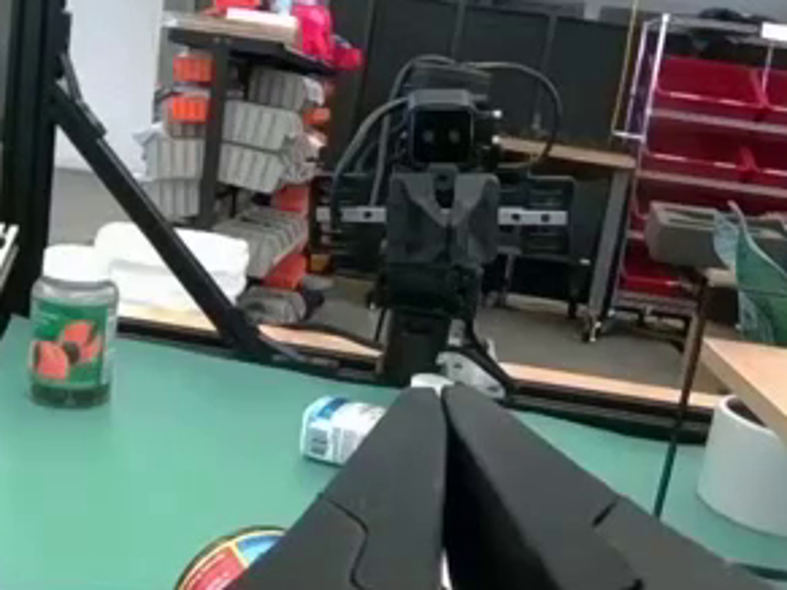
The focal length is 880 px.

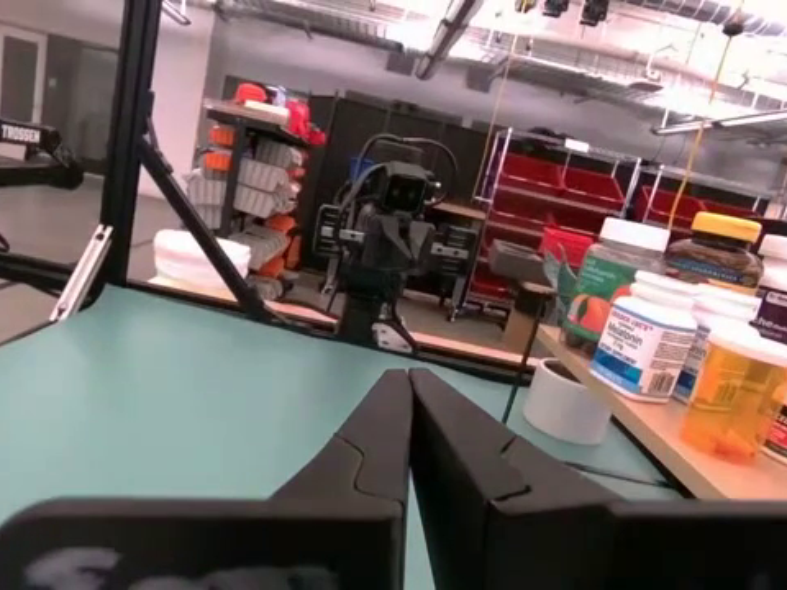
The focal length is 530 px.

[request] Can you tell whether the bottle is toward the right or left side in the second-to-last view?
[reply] left
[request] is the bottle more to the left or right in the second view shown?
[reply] right
